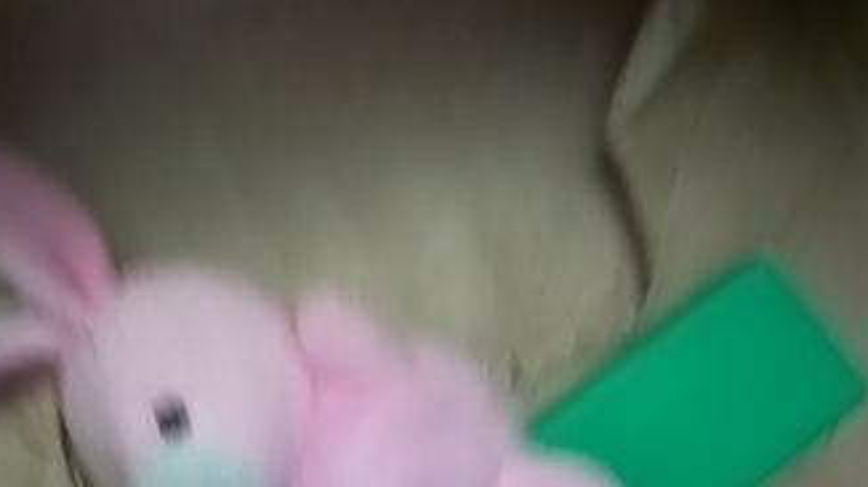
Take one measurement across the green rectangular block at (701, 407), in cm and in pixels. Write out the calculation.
True size ≈ 3.1 cm
Edges: (643, 335), (762, 482)
Apparent size = √((762 - 643)² + (482 - 335)²) = 189 px
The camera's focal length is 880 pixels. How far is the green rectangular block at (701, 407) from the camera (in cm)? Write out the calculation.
Depth = focal length · true size / apparent size = 880 · 3.1 / 189 = 14.4 cm
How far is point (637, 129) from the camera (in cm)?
16.3
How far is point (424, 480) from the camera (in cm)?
12.5
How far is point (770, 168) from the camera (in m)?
0.169
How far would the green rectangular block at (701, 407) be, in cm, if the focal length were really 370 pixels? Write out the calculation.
Depth = focal length · true size / apparent size = 370 · 3.1 / 189 = 6.1 cm
